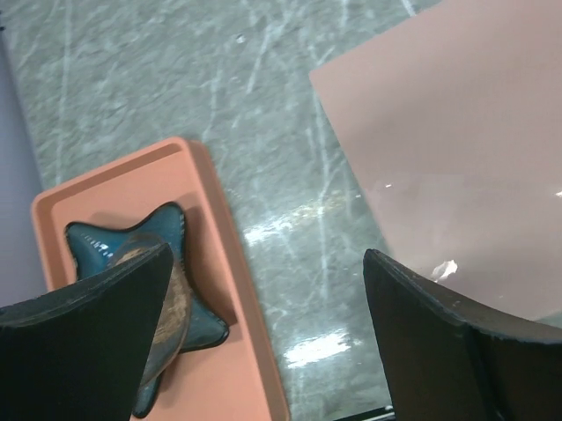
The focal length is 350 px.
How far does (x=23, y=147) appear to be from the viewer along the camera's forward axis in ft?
1.594

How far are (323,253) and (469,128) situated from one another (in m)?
0.190

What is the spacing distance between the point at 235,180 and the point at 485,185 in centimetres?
25.7

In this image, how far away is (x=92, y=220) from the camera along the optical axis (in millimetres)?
420

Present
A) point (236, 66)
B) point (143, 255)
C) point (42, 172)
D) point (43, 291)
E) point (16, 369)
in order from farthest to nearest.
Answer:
point (42, 172)
point (43, 291)
point (236, 66)
point (143, 255)
point (16, 369)

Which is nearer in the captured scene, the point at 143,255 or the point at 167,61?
the point at 143,255

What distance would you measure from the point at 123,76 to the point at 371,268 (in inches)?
17.39

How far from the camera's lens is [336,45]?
0.378 metres

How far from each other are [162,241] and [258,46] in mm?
248

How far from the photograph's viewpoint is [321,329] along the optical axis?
14.07 inches

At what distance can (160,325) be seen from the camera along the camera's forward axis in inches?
13.59

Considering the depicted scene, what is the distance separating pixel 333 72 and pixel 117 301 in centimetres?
34.5

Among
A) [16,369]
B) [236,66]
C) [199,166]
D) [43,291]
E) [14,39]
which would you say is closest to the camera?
[16,369]

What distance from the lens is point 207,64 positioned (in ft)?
1.369

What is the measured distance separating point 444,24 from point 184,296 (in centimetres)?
37.9

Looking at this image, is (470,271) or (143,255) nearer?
(143,255)

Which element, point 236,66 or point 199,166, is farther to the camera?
point 236,66

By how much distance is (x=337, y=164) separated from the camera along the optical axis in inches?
14.44

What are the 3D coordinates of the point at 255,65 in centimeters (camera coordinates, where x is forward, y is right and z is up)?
(40.1, -2.9, 16.9)

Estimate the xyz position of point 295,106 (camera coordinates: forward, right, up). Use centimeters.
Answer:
(38.4, 1.6, 11.6)

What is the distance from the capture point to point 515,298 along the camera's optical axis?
0.315 m

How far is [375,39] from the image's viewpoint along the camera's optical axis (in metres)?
0.367

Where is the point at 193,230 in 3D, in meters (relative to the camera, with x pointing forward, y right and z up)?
(0.385, -0.098, -0.022)
